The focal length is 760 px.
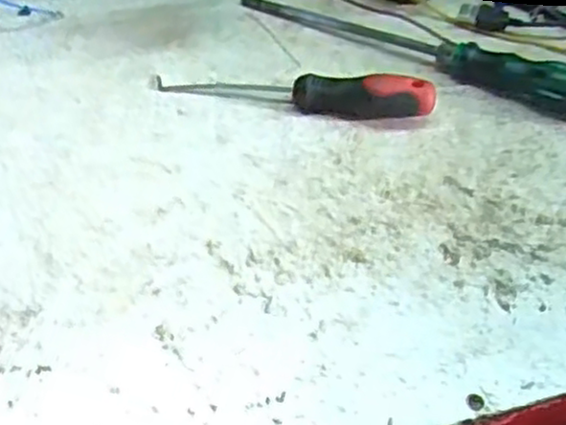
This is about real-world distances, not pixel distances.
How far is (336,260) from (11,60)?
249mm

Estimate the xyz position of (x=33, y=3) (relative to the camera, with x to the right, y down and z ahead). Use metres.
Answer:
(-0.164, -0.137, 0.500)

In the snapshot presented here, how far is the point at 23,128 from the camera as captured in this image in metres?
0.431

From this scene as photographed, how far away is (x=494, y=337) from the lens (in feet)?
1.118

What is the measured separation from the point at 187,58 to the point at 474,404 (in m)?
0.270

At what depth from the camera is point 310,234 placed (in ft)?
1.243

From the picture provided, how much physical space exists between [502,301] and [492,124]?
0.393ft

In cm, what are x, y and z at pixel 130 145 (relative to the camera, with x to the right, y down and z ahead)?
(-8.4, -3.7, 41.9)

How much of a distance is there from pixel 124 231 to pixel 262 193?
0.074 meters

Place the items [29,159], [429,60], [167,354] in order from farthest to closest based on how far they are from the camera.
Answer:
1. [429,60]
2. [29,159]
3. [167,354]

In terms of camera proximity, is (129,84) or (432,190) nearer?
(432,190)

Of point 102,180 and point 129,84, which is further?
point 129,84

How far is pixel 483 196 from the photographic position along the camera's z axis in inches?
15.57

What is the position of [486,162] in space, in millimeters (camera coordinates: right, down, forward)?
(110, -27, 411)

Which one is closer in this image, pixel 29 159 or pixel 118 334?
pixel 118 334

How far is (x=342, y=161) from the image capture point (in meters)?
0.412

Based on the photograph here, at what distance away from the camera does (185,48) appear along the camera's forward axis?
1.550 ft

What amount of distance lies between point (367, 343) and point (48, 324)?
0.480ft

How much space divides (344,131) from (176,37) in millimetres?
132

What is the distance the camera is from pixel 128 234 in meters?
0.380

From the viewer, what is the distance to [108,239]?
14.87 inches

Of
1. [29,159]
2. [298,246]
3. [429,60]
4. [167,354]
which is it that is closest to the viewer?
[167,354]

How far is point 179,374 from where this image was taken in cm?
33.0
